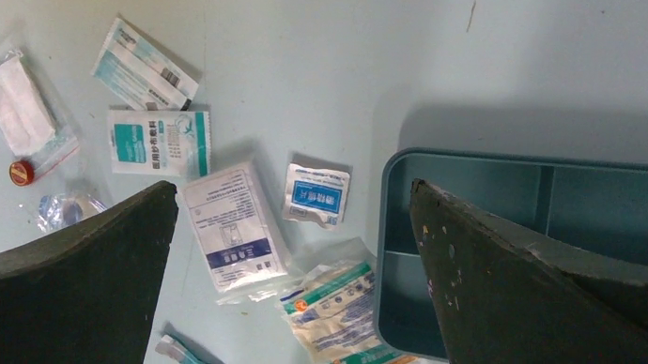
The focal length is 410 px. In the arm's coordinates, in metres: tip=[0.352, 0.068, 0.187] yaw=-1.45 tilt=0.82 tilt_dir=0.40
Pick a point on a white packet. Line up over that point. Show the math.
White packet: pixel (159, 138)
Going straight down, the gripper lands at: (356, 140)
Offset right in the picture ≈ -0.174 m
Offset up in the picture ≈ -0.003 m
Picture right, in the arm's axes = (cos(yaw), sin(yaw)) = (cos(-1.45), sin(-1.45)) = (0.121, -0.993)
Picture up, in the arm's axes = (-sin(yaw), cos(yaw)) = (0.993, 0.121)
Move = offset right * picture right + offset up * picture up = -0.174 * (0.121, -0.993) + (-0.003) * (0.993, 0.121) = (-0.024, 0.172) m
Target = tip + move = (0.352, 0.068) + (-0.024, 0.172) = (0.328, 0.240) m
Length of the move = sqrt((-0.024)^2 + 0.172^2) = 0.174 m
Lined up to begin with (within 0.02 m)? 0.174 >= 0.02, so no
